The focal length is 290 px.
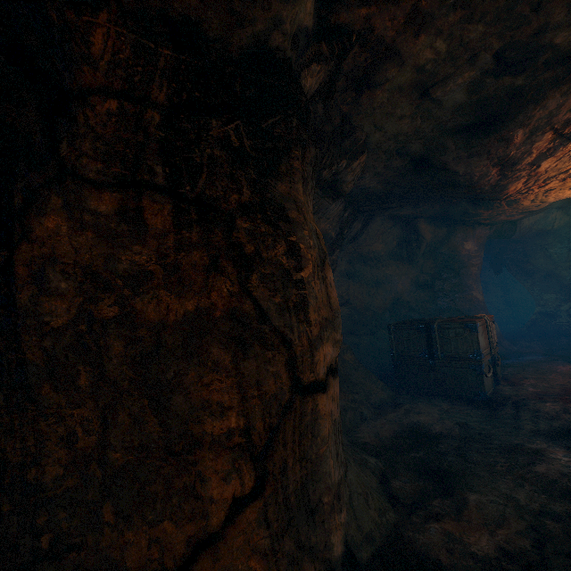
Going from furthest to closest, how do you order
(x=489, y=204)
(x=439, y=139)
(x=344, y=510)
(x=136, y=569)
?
(x=489, y=204)
(x=439, y=139)
(x=344, y=510)
(x=136, y=569)

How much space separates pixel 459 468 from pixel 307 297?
3.46 metres

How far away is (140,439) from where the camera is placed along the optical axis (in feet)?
6.44

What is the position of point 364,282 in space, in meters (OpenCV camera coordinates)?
(2.95, -0.12, 10.66)

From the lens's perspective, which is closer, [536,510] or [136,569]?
[136,569]

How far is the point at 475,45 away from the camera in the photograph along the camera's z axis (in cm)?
338

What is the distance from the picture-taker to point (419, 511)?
9.69ft

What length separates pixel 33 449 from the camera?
6.91ft

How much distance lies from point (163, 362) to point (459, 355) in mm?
6791

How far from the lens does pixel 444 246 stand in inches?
445

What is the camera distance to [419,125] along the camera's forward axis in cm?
472

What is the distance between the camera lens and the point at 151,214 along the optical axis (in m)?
2.08

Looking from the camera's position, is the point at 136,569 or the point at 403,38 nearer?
the point at 136,569

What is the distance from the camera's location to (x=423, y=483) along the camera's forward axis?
3500mm

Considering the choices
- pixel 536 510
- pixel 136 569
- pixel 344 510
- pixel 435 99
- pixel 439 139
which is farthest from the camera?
pixel 439 139

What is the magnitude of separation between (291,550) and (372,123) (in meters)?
5.25

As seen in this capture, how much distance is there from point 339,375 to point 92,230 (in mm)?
5787

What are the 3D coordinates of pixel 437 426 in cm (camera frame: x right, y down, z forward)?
(275, 254, 516)

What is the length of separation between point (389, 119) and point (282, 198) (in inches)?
126

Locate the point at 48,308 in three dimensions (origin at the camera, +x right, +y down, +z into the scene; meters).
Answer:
(-1.71, 0.16, 2.07)

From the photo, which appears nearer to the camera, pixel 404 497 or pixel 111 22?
pixel 111 22

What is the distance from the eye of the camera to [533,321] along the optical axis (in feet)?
47.6

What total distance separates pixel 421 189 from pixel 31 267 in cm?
752
